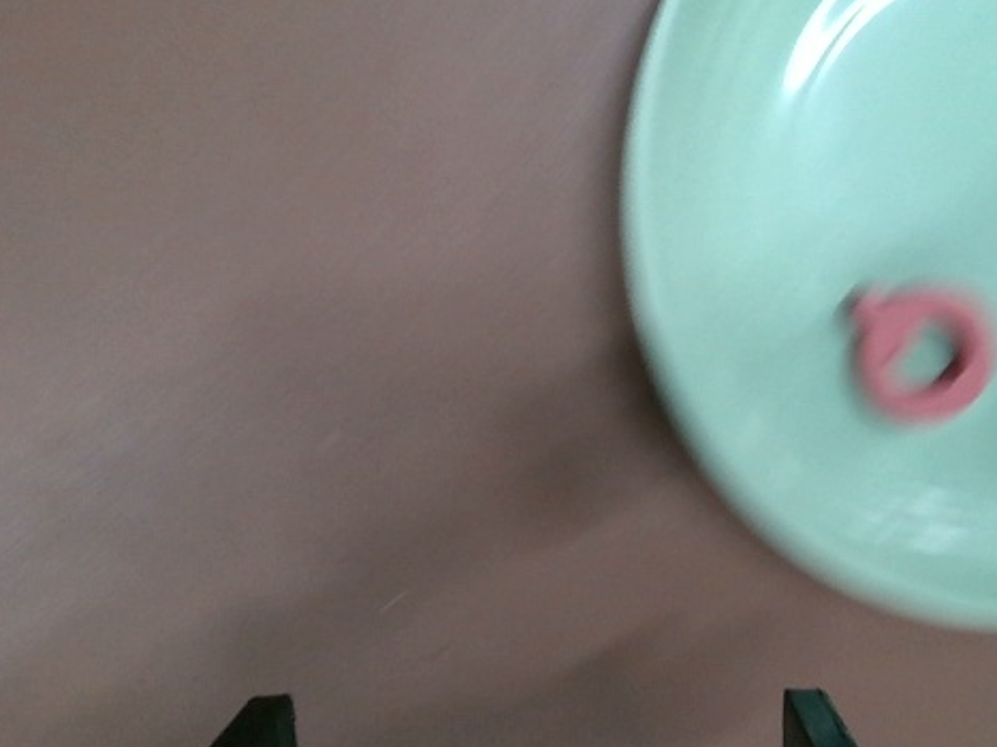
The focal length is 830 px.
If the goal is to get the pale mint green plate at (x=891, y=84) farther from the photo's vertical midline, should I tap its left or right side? Left.
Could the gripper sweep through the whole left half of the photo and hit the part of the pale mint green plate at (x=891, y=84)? No.
